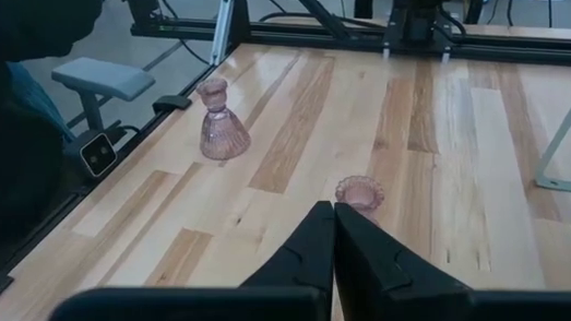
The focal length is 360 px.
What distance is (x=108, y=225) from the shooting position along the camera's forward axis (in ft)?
1.281

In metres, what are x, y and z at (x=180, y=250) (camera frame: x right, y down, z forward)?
(-0.103, 0.089, 0.357)

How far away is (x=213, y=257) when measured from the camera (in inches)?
13.71

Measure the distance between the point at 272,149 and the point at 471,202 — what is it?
0.243 meters

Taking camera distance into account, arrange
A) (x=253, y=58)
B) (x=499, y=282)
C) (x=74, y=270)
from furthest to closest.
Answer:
(x=253, y=58), (x=74, y=270), (x=499, y=282)

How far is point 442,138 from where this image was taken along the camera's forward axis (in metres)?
0.456

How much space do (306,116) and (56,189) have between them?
0.333 meters

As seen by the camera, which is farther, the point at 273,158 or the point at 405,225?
the point at 273,158

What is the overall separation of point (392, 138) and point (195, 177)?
25.7cm

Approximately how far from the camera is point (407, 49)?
0.626 metres

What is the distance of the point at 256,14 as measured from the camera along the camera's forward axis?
73.6 cm

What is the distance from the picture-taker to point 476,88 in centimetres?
53.9

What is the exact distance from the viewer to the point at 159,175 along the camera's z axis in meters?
0.446

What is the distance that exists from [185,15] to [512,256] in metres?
0.787

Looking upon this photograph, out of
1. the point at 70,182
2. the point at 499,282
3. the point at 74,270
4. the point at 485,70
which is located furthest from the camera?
the point at 485,70

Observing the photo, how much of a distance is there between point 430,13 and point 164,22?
564 millimetres

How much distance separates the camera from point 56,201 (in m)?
0.426

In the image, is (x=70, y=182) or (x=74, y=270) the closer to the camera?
(x=74, y=270)

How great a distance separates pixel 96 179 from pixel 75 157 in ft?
0.121

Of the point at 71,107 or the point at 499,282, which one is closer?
the point at 499,282

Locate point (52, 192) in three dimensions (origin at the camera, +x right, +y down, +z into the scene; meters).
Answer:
(-0.279, 0.038, 0.437)

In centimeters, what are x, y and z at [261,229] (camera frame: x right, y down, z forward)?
(-2.4, 7.1, 36.9)

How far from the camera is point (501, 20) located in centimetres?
250.8
